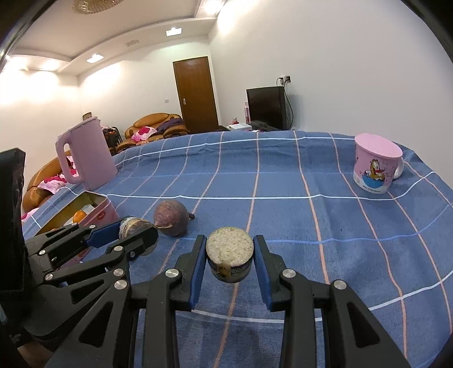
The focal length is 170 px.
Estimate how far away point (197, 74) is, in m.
3.526
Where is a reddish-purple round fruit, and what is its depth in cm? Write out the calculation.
Location: (172, 216)
Endpoints: (155, 208), (187, 227)
Size in pixels = sqrt((187 - 155)**2 + (227 - 208)**2) = 37 px
Physical size ~ 4.8 cm
Depth = focal length * physical size / size in pixels = 170 * 4.8 / 37 = 22.1 cm
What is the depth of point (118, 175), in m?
0.474
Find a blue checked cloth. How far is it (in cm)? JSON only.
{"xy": [286, 187], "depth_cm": 28.7}
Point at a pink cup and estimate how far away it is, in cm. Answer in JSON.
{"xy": [370, 171], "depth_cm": 22.3}
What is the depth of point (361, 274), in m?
0.126
